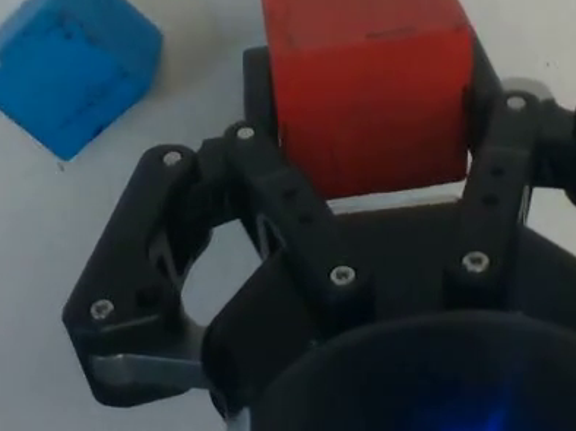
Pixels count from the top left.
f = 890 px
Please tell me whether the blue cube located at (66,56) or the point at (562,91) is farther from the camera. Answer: point at (562,91)
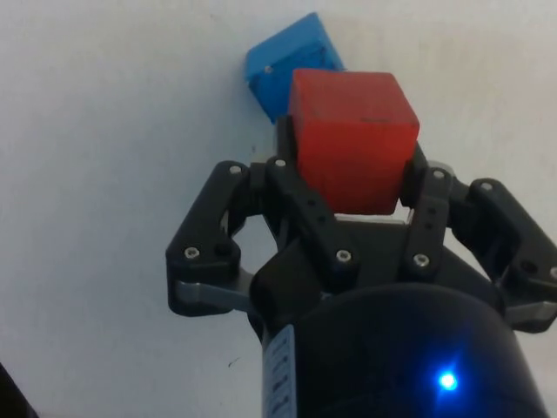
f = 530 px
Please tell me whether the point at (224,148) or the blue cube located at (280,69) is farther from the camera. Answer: point at (224,148)
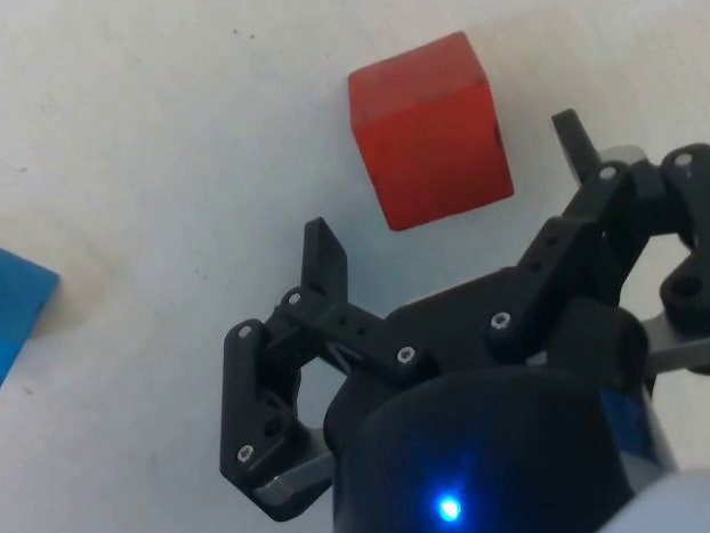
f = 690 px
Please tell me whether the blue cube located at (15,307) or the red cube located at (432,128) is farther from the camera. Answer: blue cube
